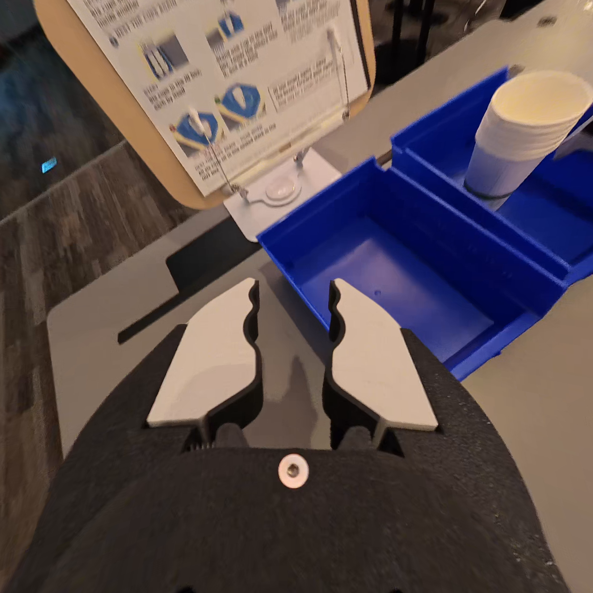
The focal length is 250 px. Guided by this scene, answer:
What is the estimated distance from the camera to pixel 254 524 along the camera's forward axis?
0.139 feet

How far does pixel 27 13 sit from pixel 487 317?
22.817 feet

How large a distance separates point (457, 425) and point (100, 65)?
15.65 inches

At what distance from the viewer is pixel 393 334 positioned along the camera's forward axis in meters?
0.09

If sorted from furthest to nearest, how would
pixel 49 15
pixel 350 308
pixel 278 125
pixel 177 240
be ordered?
pixel 177 240 → pixel 278 125 → pixel 49 15 → pixel 350 308

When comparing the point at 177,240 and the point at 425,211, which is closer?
the point at 425,211

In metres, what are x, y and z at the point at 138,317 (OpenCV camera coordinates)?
(-0.296, 0.039, 0.467)

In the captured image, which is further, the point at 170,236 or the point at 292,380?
the point at 170,236

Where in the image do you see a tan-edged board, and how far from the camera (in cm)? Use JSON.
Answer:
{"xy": [96, 96], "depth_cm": 25.8}

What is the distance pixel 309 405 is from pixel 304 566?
1.072ft

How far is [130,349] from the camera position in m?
0.44

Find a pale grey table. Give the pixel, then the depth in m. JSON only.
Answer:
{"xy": [106, 327], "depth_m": 0.472}

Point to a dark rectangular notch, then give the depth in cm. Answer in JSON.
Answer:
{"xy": [205, 253], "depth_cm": 49.4}

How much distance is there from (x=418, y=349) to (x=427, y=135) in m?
0.45

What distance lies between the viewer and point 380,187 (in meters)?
0.39

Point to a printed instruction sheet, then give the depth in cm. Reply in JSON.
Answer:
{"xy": [224, 80], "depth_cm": 29.2}

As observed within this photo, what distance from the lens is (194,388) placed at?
69 mm

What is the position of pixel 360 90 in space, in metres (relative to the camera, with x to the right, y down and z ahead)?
(0.092, -0.295, 0.356)

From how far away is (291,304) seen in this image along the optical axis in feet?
1.35

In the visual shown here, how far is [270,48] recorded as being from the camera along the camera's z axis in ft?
0.96

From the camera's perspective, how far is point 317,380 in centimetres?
35.7
